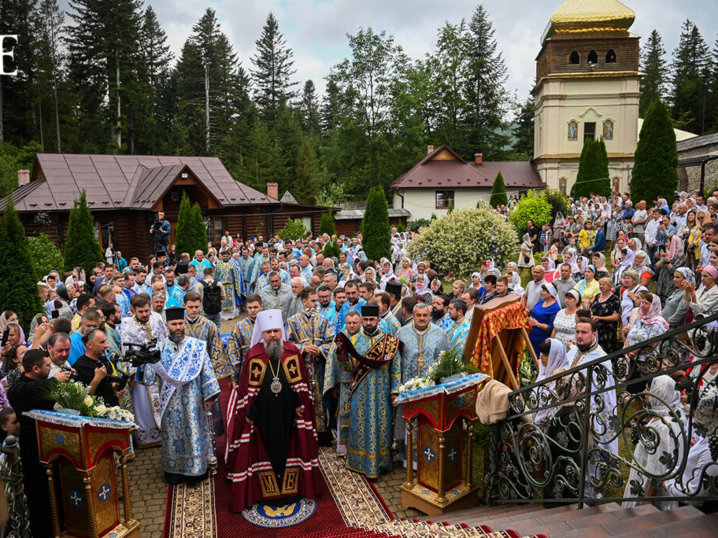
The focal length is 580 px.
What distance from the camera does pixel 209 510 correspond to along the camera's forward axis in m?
6.23

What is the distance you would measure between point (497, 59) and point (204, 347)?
170 ft

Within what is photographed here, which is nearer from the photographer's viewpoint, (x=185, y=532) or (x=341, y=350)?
(x=185, y=532)

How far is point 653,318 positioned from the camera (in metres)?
7.79

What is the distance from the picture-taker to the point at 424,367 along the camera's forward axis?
7.22 m

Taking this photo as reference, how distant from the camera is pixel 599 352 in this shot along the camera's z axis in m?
6.09

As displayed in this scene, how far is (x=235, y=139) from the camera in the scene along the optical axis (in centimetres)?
4662

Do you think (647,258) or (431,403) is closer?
(431,403)

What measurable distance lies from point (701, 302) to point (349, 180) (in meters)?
39.1

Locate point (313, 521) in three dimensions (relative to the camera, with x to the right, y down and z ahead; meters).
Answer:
(-0.48, 2.65, 6.05)

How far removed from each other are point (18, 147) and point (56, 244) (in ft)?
55.7

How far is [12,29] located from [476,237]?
14540mm

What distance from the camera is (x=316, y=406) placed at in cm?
805

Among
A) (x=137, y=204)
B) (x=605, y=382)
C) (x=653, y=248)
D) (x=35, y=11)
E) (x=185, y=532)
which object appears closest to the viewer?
(x=605, y=382)

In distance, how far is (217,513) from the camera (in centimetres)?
617

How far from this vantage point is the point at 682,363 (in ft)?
11.7

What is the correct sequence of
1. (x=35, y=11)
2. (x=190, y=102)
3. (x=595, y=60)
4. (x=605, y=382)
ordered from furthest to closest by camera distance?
(x=190, y=102) > (x=595, y=60) > (x=35, y=11) > (x=605, y=382)

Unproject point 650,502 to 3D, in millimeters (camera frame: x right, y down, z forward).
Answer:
(2288, 1832, 4562)

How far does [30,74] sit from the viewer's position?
90.2 feet

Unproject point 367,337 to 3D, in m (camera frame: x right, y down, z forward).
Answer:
(0.10, 0.84, 7.05)

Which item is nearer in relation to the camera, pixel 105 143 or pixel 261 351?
pixel 261 351

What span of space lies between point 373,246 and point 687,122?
4488 cm

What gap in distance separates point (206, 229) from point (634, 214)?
1667cm
